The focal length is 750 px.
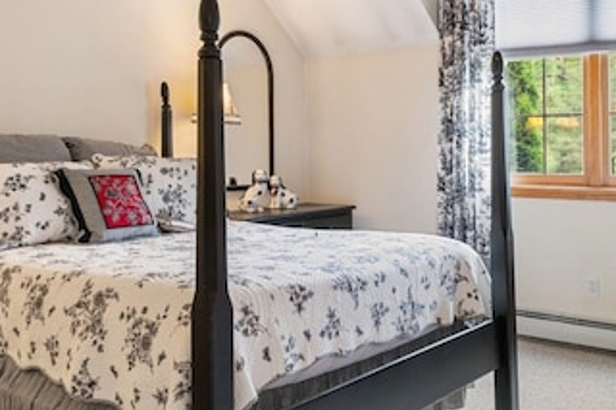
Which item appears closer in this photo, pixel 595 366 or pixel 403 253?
pixel 403 253

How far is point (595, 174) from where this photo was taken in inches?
164

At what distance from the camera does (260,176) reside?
14.8 ft

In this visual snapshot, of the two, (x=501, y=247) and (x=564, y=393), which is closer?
(x=501, y=247)

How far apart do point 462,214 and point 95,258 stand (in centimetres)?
248

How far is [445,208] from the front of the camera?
4.48 metres

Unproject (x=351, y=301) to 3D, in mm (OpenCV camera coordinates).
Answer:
(131, 289, 2299)

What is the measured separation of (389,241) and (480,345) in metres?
0.50

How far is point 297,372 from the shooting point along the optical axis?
211 centimetres

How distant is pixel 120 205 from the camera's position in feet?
10.1

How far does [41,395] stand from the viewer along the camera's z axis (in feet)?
7.34

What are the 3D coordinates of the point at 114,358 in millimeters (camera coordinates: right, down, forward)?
(-507, 401, 1988)

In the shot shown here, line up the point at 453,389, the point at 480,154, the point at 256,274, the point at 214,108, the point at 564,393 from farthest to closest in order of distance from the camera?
the point at 480,154
the point at 564,393
the point at 453,389
the point at 256,274
the point at 214,108

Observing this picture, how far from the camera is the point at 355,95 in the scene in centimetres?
500

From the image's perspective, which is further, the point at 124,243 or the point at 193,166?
the point at 193,166

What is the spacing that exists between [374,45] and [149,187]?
2.08 m

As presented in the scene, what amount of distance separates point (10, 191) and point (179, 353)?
1.42m

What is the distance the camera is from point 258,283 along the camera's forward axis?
209cm

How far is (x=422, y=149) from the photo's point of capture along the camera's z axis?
185 inches

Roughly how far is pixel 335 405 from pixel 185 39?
9.23 feet

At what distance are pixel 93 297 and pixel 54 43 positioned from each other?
6.70 feet

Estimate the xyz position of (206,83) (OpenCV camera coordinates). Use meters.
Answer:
(-0.24, -0.29, 1.76)

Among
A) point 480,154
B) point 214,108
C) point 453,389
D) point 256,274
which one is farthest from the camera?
point 480,154
